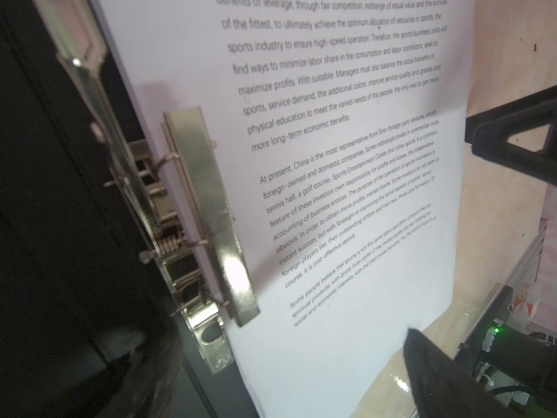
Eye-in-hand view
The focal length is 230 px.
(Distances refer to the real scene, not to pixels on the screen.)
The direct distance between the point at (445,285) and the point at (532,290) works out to 380 mm.
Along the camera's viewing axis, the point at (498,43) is 198 mm out.
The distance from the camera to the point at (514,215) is 334 mm.
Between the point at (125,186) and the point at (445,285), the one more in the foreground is the point at (125,186).
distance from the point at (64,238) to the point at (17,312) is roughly 23 mm
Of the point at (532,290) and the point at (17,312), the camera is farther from the point at (532,290).
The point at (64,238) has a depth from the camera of 74 mm.
